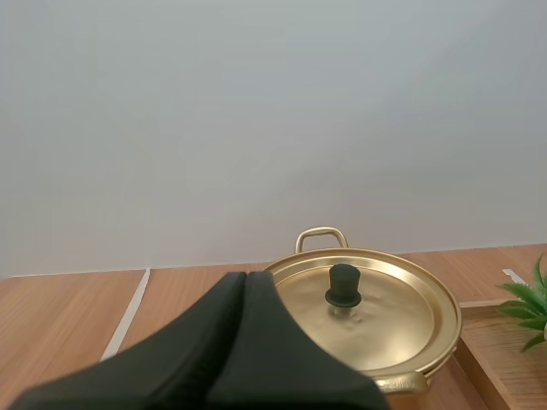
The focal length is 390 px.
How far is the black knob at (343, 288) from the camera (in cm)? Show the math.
Physical size ≈ 3.2 cm
Endpoints: (343, 264), (343, 307)
Size in the image = 307 - 264 = 43 px
Distance from the camera = focal length × physical size / size in the image = 390 × 3.2 / 43 = 29.0 cm
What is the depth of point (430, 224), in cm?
51.4
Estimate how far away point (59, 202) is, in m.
0.465
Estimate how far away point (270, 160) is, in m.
0.465
